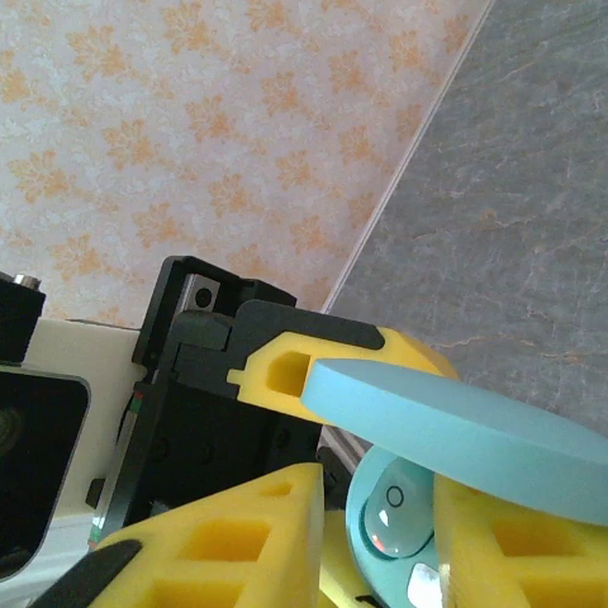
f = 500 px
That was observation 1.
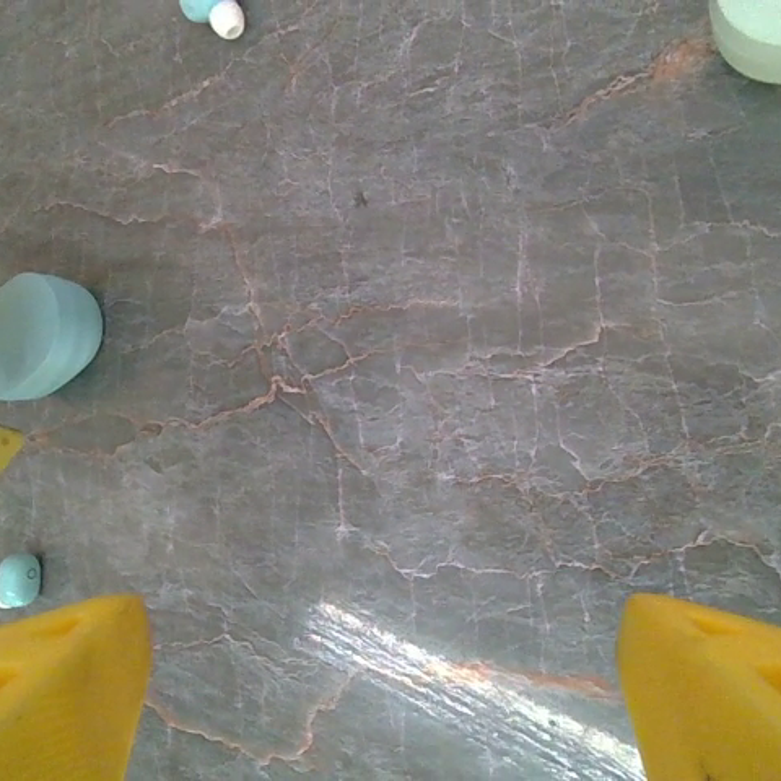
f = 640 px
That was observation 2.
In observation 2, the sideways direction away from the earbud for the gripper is right.
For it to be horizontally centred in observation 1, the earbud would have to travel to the left.
